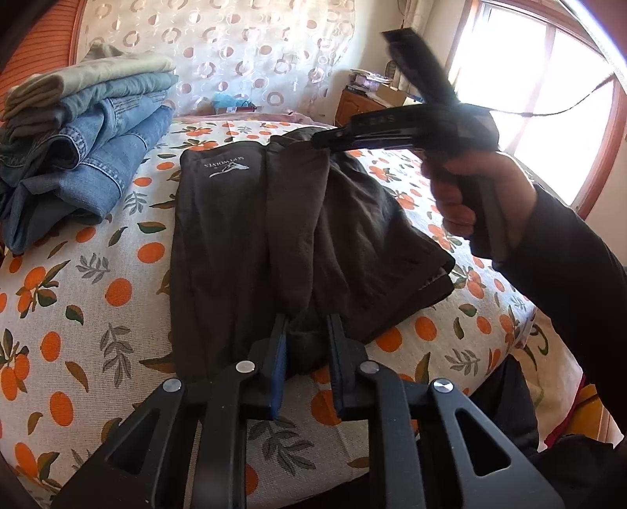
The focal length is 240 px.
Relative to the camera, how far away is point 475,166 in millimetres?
137

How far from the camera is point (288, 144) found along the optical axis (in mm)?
260

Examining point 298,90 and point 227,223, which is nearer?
point 227,223

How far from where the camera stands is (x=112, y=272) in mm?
120

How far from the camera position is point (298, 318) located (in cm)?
12.4

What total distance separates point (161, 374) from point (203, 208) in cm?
12.1

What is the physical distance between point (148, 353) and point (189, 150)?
22.1 centimetres

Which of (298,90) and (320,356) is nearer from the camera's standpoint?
(320,356)

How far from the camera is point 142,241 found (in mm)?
143

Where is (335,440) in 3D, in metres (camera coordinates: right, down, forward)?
(0.013, 0.084, 0.093)

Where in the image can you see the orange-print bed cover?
(98, 313)

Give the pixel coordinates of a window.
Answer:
[529,78]

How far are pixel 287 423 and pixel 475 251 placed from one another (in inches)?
8.00

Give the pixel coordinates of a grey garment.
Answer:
(78, 137)

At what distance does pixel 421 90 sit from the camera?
0.475ft

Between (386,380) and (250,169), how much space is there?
0.207 metres

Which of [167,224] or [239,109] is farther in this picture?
[239,109]

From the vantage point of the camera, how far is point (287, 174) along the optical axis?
207 mm

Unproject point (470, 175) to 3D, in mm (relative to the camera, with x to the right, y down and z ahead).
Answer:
(123, -68, 145)

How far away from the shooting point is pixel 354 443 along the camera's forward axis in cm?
9.3
